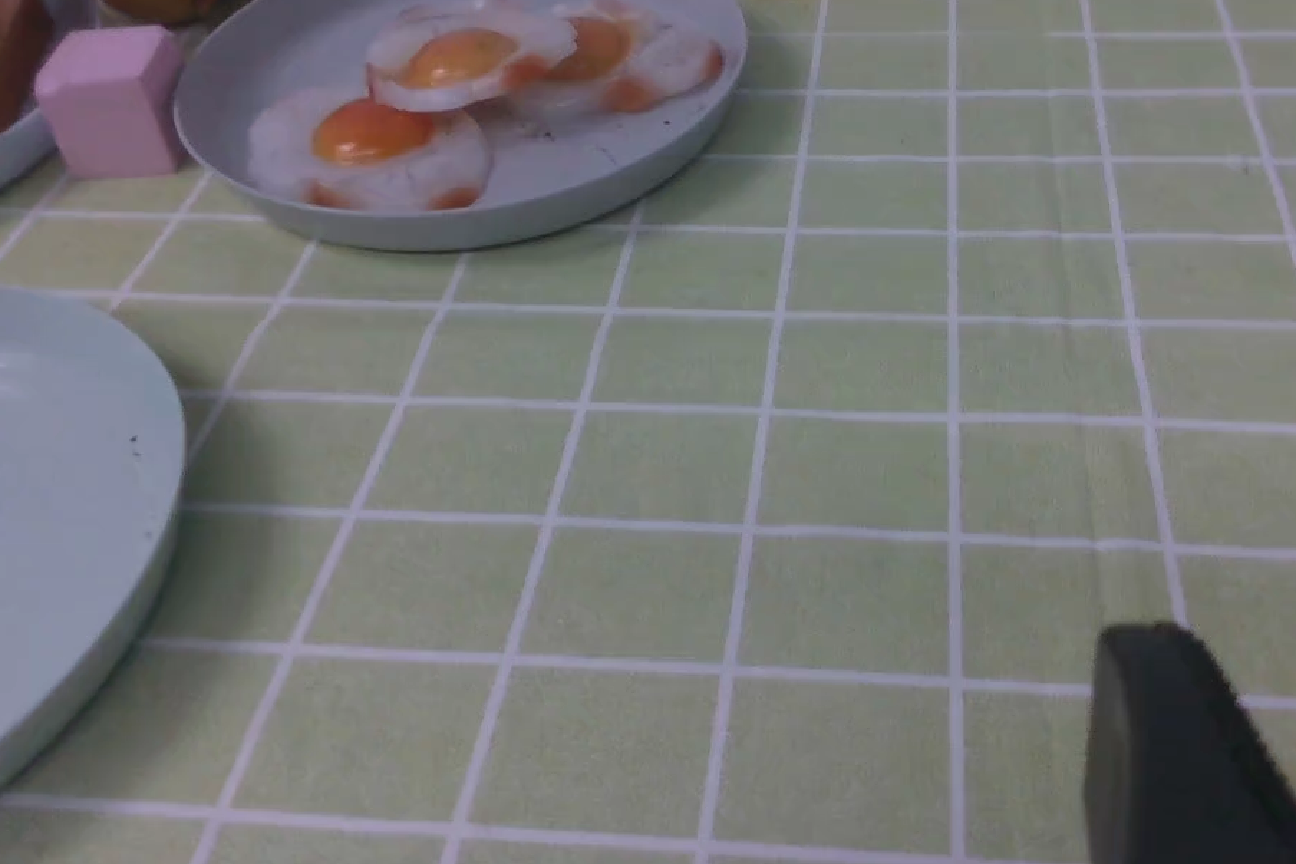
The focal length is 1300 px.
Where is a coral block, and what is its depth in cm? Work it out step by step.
Position in the image: (105, 83)
Edge pixels: (108, 29), (110, 177)
Apparent size = sqrt((110 - 108)**2 + (177 - 29)**2) = 148 px
Real size ~ 4.7 cm
Depth = focal length * real size / apparent size = 1300 * 4.7 / 148 = 41.3 cm
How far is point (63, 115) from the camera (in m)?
0.41
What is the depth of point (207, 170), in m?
0.39
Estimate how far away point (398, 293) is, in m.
0.37
